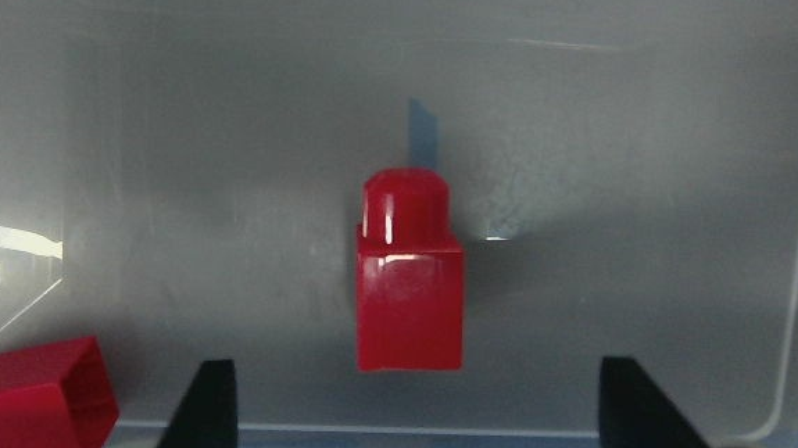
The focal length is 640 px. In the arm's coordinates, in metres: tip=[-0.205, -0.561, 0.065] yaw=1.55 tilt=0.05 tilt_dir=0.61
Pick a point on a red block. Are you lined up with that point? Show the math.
Red block: at (411, 285)
Going straight down, the gripper lands at: (411, 325)
Gap right in the image ~ 0.000 m
Gap up in the image ~ 0.012 m
Image right, in the arm's axes = (cos(yaw), sin(yaw)) = (cos(1.55), sin(1.55)) = (0.021, 1.000)
Image up, in the arm's axes = (-sin(yaw), cos(yaw)) = (-1.000, 0.021)
Move = gap right * image right + gap up * image up = 0.000 * (0.021, 1.000) + 0.012 * (-1.000, 0.021) = (-0.012, 0.000) m
Goal = tip + move = (-0.205, -0.561) + (-0.012, 0.000) = (-0.217, -0.561) m
Distance to move = sqrt((-0.012)**2 + 0.000**2) = 0.012 m
Lined up (within 0.02 m)? 0.012 < 0.02, so yes
